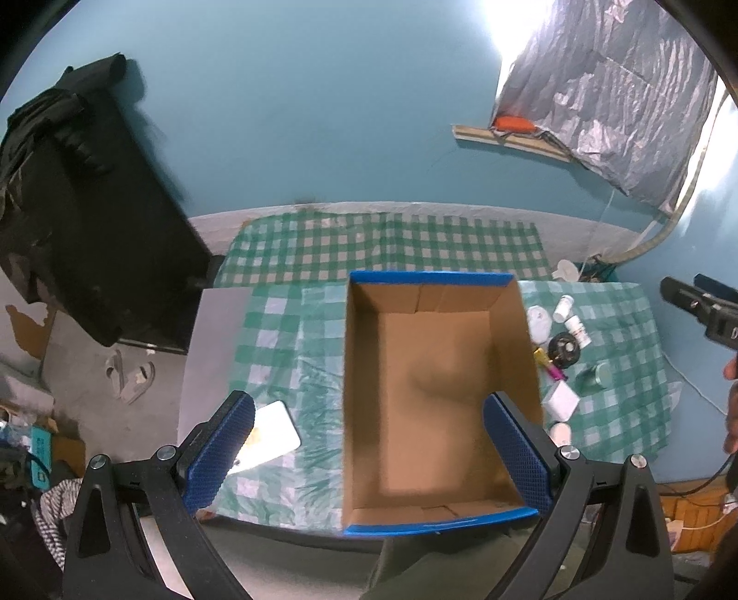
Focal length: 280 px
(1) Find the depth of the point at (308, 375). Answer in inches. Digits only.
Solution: 16.1
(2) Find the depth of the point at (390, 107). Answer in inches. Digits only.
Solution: 24.5
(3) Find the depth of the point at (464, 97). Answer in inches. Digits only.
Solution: 22.4
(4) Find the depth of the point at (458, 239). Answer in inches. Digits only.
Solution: 36.9
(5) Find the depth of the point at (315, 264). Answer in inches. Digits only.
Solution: 36.4
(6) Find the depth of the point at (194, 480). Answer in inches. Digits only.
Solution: 2.4
